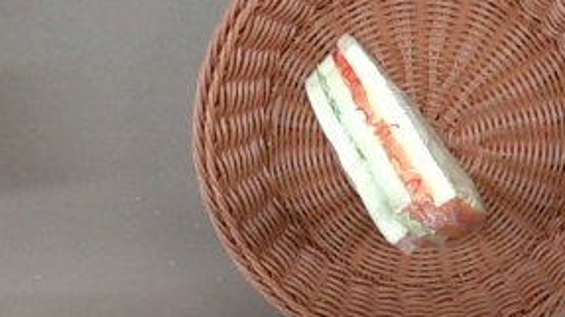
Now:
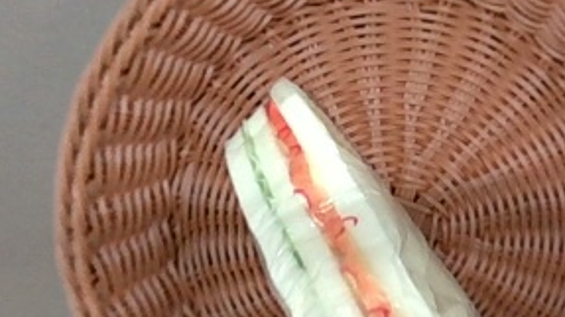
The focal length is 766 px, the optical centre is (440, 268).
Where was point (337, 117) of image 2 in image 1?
[382, 61]
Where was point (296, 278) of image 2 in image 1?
[358, 164]
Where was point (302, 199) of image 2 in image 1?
[361, 114]
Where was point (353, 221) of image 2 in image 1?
[396, 126]
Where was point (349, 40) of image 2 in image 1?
[390, 7]
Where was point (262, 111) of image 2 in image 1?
[331, 57]
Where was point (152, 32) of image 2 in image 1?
[260, 3]
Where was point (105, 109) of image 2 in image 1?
[228, 56]
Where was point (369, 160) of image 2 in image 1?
[405, 90]
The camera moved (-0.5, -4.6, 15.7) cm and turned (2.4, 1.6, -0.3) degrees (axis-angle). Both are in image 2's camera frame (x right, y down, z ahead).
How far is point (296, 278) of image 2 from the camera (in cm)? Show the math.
In image 1: (358, 164)
Lens distortion: small
Corrected for the turn = (358, 164) rotated by (-2.4, -1.6, 0.3) degrees = (337, 196)
Disparity in y = 196 − 278 = -82 px
Pixels from centre = 196 − 268 = -72 px
Depth = (focal length × move down − pixels from centre × move ahead) / disparity = (766 × (-4.6) − (-72) × 15.7) / (-82) = (-3523.6 − (-1130.4)) / (-82) = -2393.2 / (-82) = 29.2 cm
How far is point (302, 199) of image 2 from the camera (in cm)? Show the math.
In image 1: (361, 114)
Lens distortion: small
Corrected for the turn = (361, 114) rotated by (-2.4, -1.6, 0.3) degrees = (341, 146)
Disparity in y = 146 − 199 = -53 px
Pixels from centre = 146 − 268 = -122 px
Depth = (focal length × move down − pixels from centre × move ahead) / disparity = (766 × (-4.6) − (-122) × 15.7) / (-53) = (-3523.6 − (-1915.4)) / (-53) = -1608.2 / (-53) = 30.3 cm
